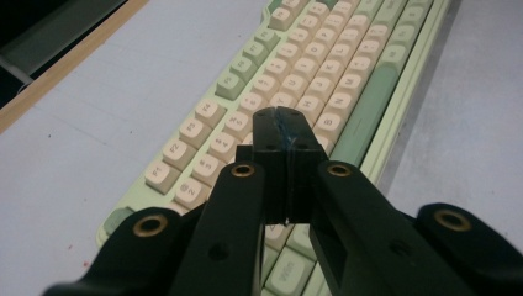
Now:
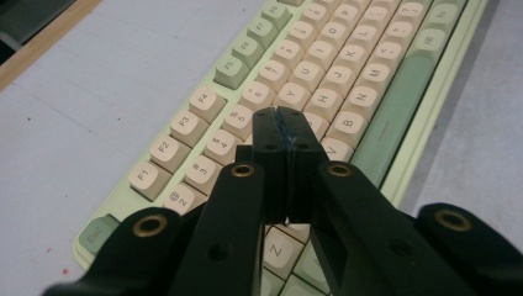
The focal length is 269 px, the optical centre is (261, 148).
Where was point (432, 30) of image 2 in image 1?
[395, 46]
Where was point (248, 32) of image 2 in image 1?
[243, 53]
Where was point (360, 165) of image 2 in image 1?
[339, 155]
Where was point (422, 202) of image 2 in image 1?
[395, 187]
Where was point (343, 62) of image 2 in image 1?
[323, 74]
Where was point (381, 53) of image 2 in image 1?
[354, 66]
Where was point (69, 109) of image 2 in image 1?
[86, 125]
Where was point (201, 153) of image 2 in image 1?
[206, 152]
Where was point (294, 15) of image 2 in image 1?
[281, 38]
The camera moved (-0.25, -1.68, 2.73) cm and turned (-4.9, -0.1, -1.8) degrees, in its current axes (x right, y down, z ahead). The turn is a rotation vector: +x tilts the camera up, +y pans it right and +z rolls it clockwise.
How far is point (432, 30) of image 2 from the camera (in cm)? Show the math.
Match in image 1: (395, 46)
Lens distortion: small
Without the rotation = (395, 46) rotated by (4.9, 0.1, 1.8) degrees = (404, 23)
Parallax in x = 404 - 432 = -28 px
Pixels from centre = 404 - 261 = 143 px
Depth = (focal length * move right - pixels from centre * move ahead) / parallax = (269 * (-0.25) - 143 * 2.73) / (-28) = (-67.25 - 390.39) / (-28) = -457.64 / (-28) = 16.3 cm
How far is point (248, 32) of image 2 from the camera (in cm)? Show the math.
Match in image 1: (243, 53)
Lens distortion: small
Without the rotation = (243, 53) rotated by (4.9, 0.1, 1.8) degrees = (246, 26)
Parallax in y = 26 - 32 = -6 px, too small to triangulate
Depth ~ 18.4 cm
